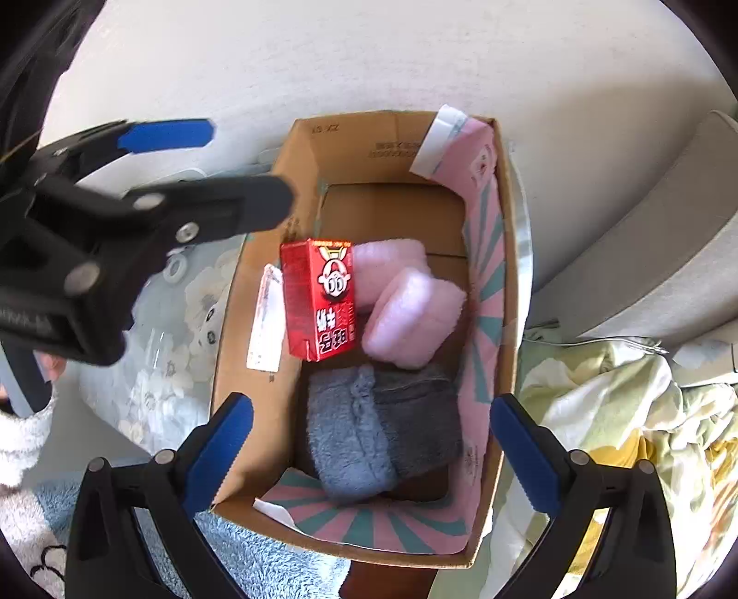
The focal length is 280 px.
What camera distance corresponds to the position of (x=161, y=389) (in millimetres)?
263

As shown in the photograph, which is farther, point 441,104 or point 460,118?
point 441,104

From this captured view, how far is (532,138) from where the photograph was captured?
0.23 meters

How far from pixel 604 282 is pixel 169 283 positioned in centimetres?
59.1

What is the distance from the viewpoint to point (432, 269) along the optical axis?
243 mm

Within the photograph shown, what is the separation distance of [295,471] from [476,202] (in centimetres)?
26.1

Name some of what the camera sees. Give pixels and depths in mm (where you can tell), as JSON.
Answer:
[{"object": "fluffy white sleeve", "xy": [23, 438]}, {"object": "red drink carton", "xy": [323, 300], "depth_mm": 197}, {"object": "open cardboard box", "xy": [355, 138], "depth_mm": 222}]

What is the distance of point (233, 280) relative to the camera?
0.524ft

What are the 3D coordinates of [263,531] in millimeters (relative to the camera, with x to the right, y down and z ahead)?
(-61, 125, 117)

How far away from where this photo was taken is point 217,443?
7.5cm

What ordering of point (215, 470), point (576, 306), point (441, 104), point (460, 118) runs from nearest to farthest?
point (215, 470) → point (460, 118) → point (441, 104) → point (576, 306)

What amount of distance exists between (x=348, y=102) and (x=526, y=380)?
452mm

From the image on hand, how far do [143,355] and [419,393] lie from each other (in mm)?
344

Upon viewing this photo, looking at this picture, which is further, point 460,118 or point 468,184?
point 468,184

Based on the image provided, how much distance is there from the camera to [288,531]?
12.1 cm

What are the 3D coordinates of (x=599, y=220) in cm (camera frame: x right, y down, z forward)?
(35.4, -14.4, 30.5)

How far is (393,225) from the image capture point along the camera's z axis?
0.857 ft

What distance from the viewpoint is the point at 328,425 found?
175 millimetres
